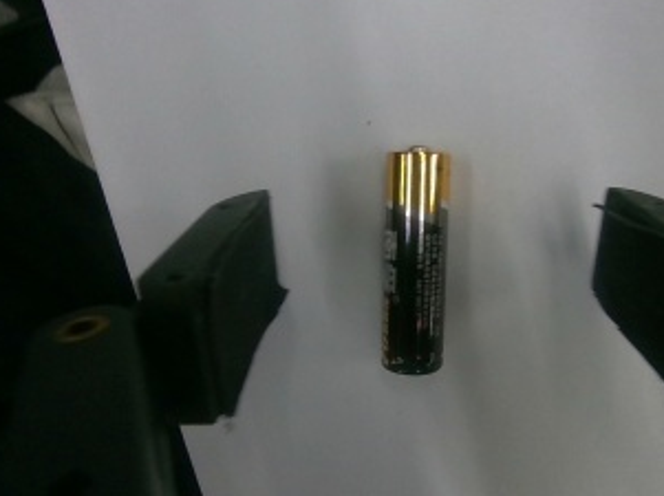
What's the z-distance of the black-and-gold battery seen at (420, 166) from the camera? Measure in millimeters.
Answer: Roughly 101 mm
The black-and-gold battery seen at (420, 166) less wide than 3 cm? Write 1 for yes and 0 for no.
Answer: 1
